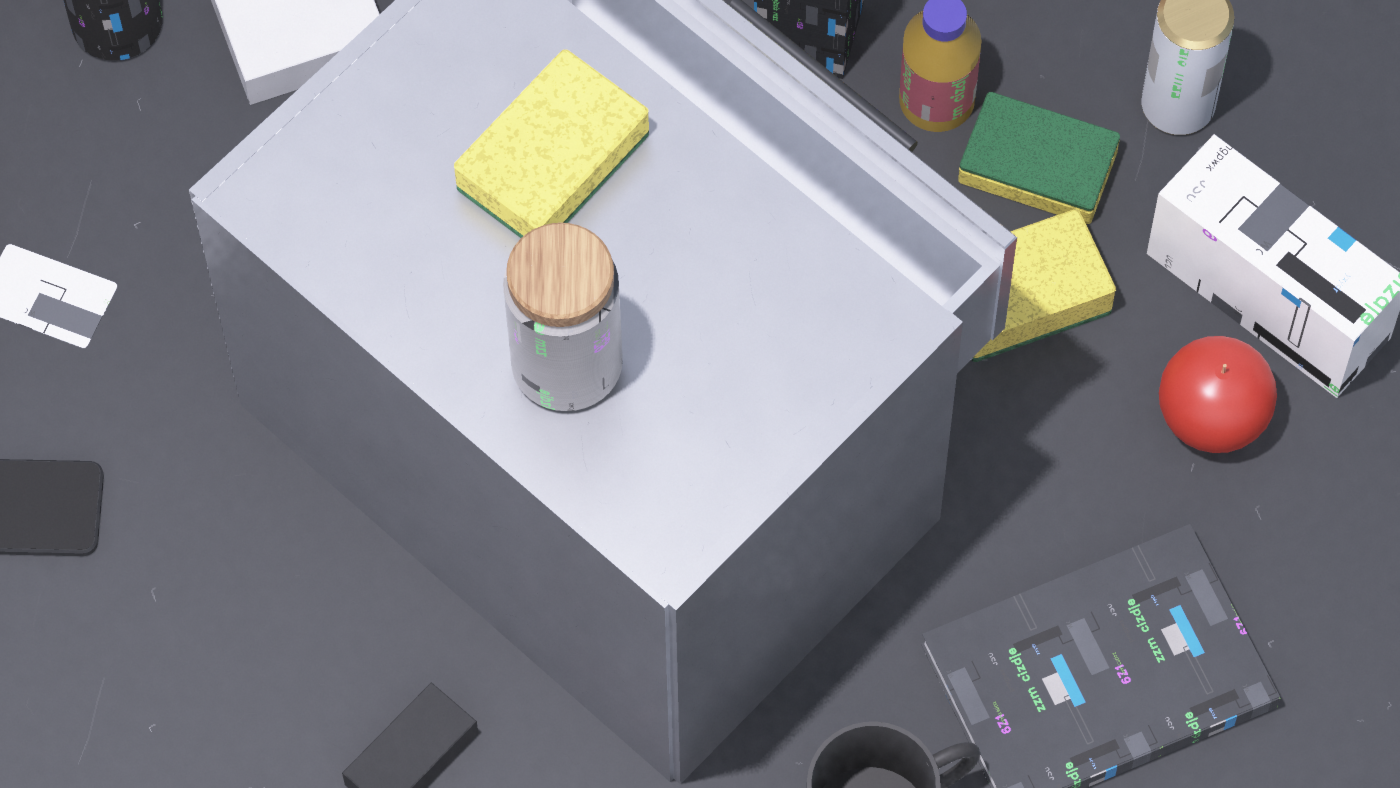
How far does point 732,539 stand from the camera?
269.4 cm

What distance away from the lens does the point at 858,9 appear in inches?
125.12

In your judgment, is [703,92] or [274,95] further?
[274,95]

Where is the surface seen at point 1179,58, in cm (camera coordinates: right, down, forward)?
(33.0, -23.1, 305.9)

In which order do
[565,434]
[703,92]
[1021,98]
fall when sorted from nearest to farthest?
[565,434] → [703,92] → [1021,98]

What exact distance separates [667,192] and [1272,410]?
0.491 m

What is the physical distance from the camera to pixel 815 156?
9.470ft

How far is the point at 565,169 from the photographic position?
9.060 ft

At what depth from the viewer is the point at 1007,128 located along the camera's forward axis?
313.5cm

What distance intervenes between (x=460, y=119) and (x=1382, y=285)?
651 mm

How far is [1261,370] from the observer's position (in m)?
3.015

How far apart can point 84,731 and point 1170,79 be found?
0.870 m

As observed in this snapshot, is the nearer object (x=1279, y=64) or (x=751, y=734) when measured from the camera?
(x=751, y=734)

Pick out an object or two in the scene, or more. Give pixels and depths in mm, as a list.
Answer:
- mug (886, 760): 2946 mm
- box (414, 744): 2948 mm

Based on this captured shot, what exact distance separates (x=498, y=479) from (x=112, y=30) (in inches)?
23.15

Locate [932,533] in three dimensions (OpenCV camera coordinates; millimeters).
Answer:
(159, 95, 3037)

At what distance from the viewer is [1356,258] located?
301.6 cm

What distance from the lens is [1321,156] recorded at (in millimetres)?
3155
